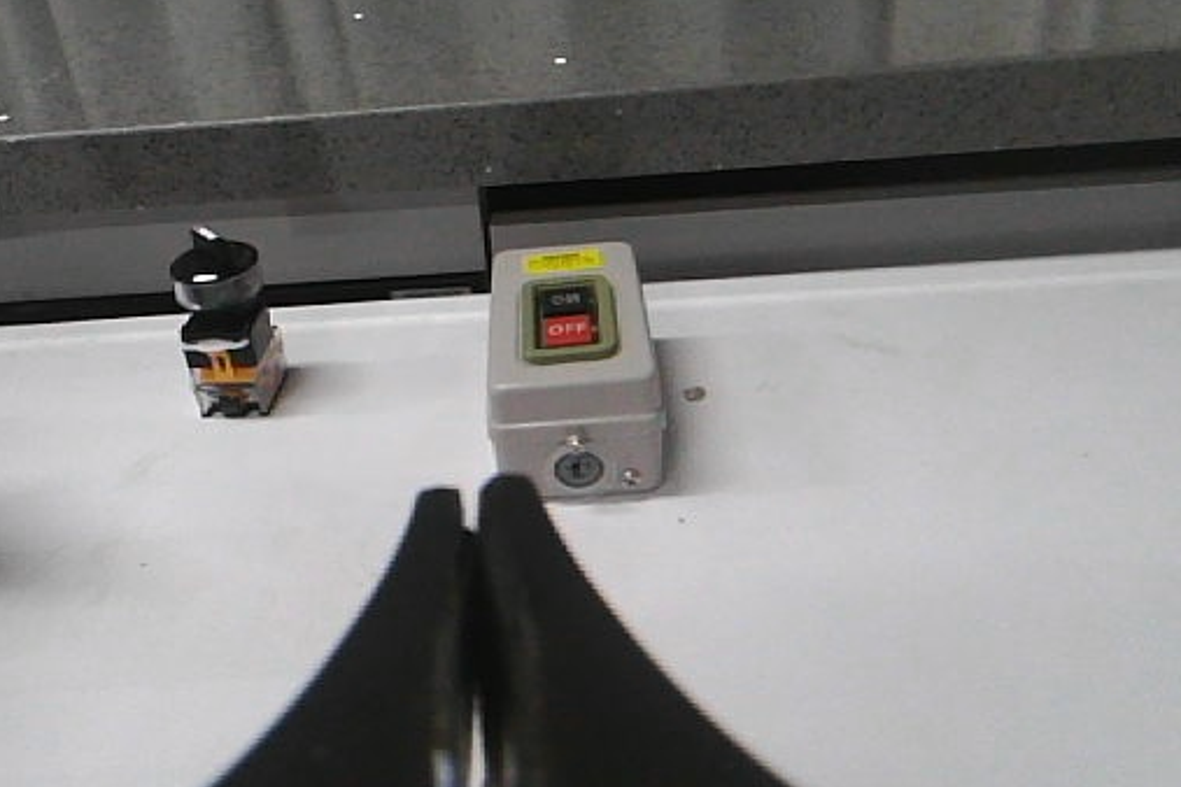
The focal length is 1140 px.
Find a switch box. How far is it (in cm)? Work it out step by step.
Pixel: (574, 371)
Endpoints: (487, 379), (654, 365)
Size in pixels = √((654 − 487)² + (379 − 365)²) = 168 px
Real size ≈ 5.5 cm
Distance from the camera = focal length × real size ÷ size in pixels = 1140 × 5.5 ÷ 168 = 37.3 cm
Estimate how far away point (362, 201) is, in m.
0.52
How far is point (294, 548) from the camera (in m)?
0.39
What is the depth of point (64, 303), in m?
0.56
